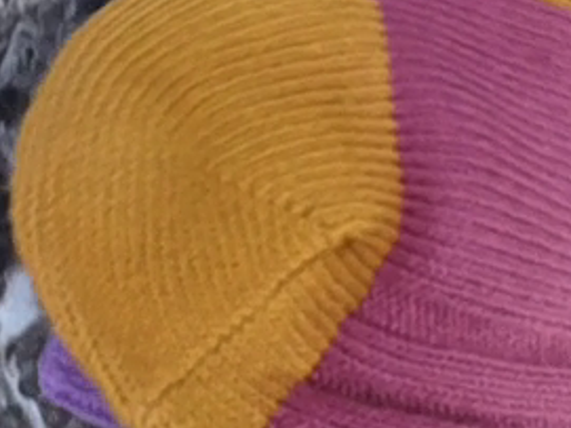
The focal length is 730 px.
Question: I want to know how far the spot at pixel (392, 176) is from the camera.
Answer: About 9.0 cm.

Question: depth of the spot at pixel (201, 313)
Answer: 8.6 cm.

Question: Give me the range from the camera to the spot at pixel (473, 188).
Answer: Roughly 9.0 cm.

